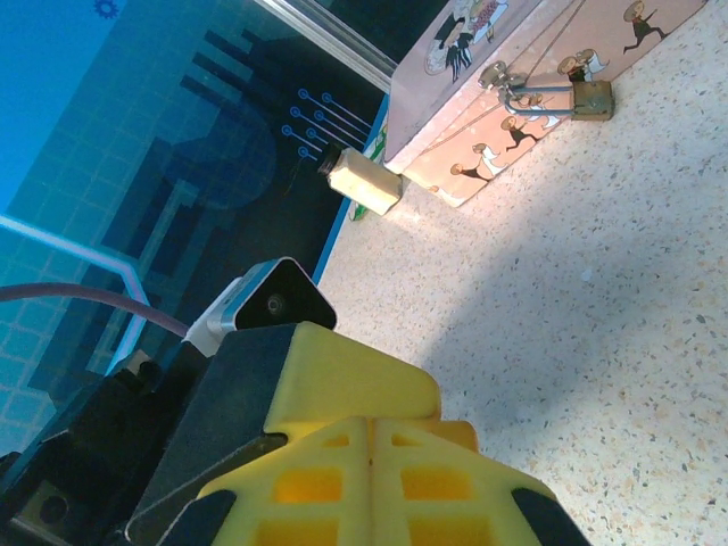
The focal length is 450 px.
For the small bottle at (360, 179), the width is 51 millimetres.
Lengthwise, the small bottle at (360, 179) comes in at around 106 millimetres.
